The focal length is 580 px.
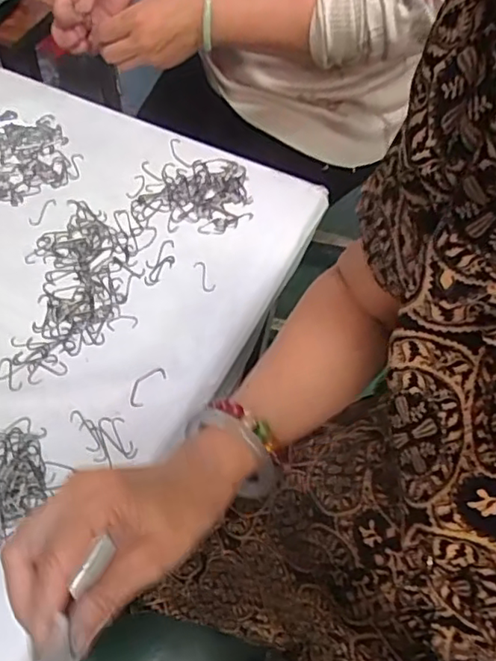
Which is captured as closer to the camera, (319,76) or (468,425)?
(468,425)

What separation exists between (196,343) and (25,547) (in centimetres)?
29.5

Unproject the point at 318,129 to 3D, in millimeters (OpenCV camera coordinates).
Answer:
(78, -243, 764)

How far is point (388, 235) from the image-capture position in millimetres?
332

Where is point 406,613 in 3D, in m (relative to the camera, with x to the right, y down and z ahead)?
(0.097, 0.181, 0.372)

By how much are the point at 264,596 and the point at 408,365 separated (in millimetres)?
321

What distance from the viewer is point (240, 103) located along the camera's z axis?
0.796 meters

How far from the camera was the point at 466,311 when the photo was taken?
283mm

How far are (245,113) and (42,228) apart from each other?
350mm

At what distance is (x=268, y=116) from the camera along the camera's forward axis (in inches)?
30.40

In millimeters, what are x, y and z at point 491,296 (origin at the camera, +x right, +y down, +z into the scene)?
(102, -13, 275)

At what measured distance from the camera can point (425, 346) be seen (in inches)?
12.00

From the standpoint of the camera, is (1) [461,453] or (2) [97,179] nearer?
(1) [461,453]

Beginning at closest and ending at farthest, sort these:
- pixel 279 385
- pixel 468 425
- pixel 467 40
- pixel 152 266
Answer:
pixel 467 40, pixel 468 425, pixel 279 385, pixel 152 266

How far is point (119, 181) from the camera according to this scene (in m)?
0.616

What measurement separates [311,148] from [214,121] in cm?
21.8

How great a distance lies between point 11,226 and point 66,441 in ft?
0.818

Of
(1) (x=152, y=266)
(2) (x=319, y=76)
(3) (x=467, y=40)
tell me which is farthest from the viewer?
(2) (x=319, y=76)

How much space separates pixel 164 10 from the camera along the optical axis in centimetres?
59.6

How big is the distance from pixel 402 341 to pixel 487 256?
6.0 centimetres

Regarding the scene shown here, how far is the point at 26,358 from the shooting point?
0.499 meters

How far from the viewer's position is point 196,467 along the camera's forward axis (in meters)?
0.306

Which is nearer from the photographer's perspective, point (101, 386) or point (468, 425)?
point (468, 425)
